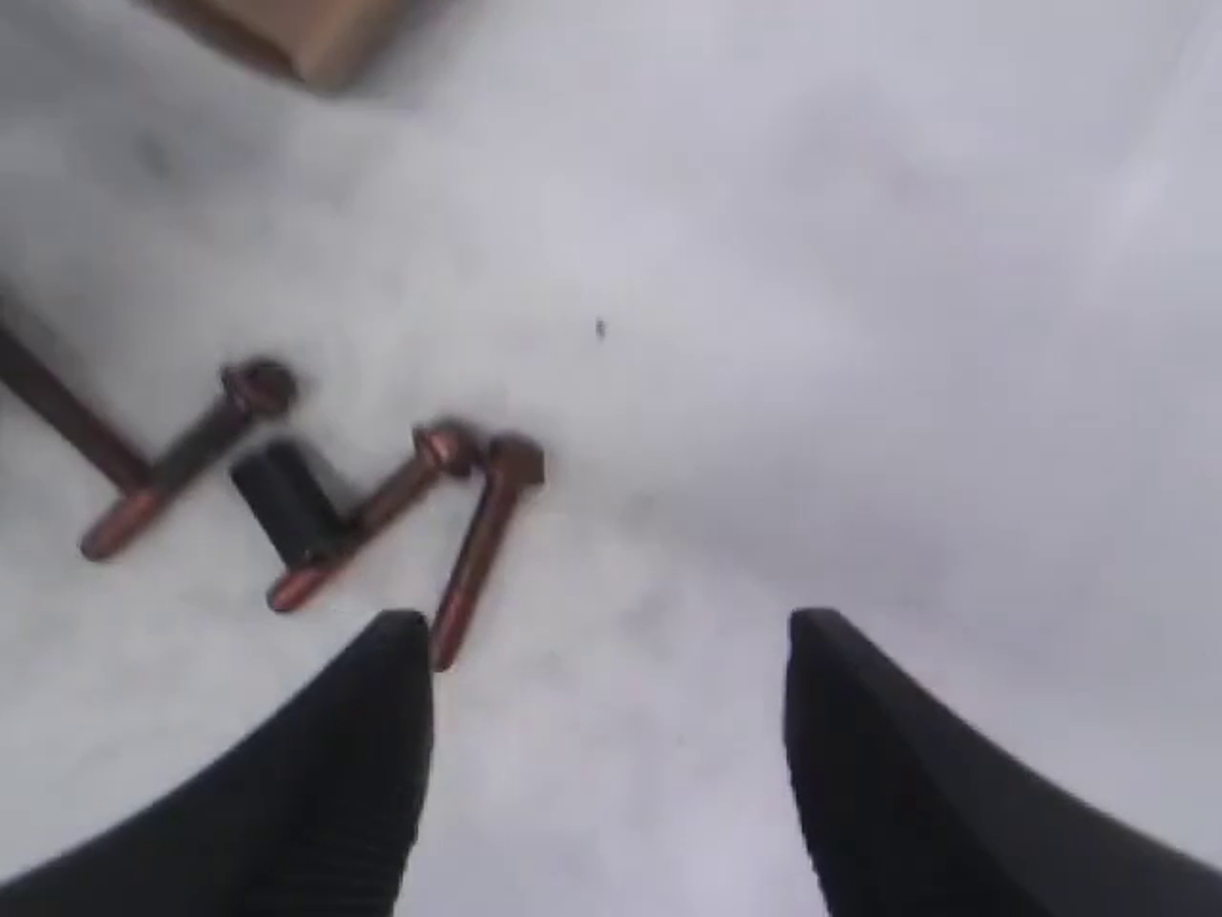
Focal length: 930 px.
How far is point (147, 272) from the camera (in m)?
0.268
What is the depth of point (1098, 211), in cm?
29.1
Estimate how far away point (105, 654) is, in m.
0.279
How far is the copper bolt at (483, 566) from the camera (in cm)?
28.8
